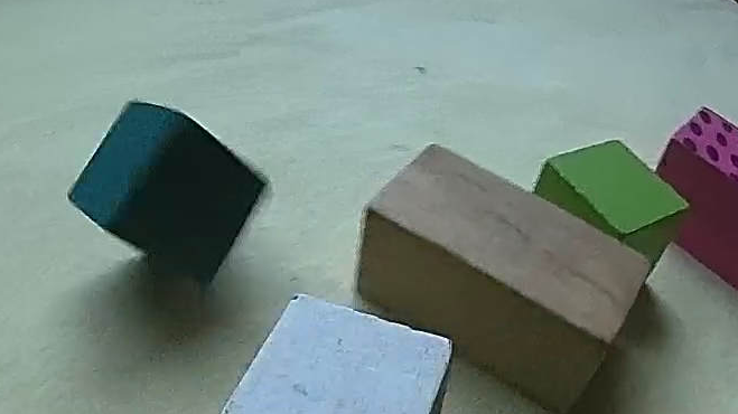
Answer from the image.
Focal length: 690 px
**If the dark block at (160, 182) were pushed toward the right edge of the photo, would it get horizontally farther from the tan wooden block at (466, 257)?**
no

**If we keep only the pixel columns to the left of the dark block at (160, 182)'s center, is the tan wooden block at (466, 257)'s center kept?**
no

**Moving your eyes downward from the top of the picture, which do you hit first: the dark block at (160, 182) or the tan wooden block at (466, 257)?**
the dark block

